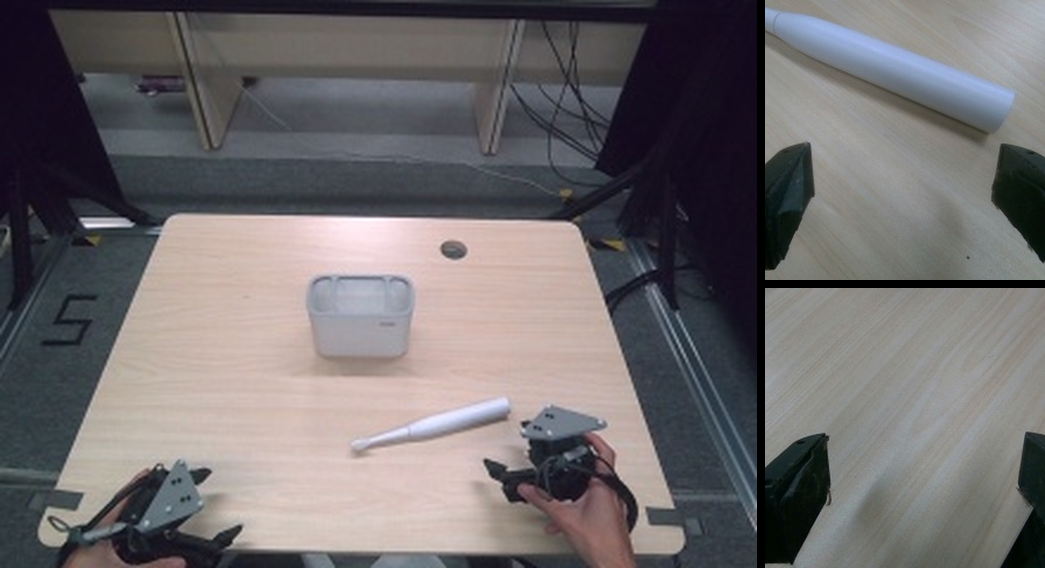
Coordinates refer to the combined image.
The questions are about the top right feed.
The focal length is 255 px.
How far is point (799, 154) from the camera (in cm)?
8.4
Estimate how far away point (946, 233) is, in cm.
12.6
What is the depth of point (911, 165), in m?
0.14
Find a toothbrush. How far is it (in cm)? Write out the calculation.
Position in the image: (878, 57)
Edge pixels: (851, 75), (866, 35)
Size in pixels = √((866 - 851)² + (75 - 35)²) = 43 px
Real size ≈ 2.5 cm
Distance from the camera = focal length × real size / size in pixels = 255 × 2.5 / 43 = 14.8 cm
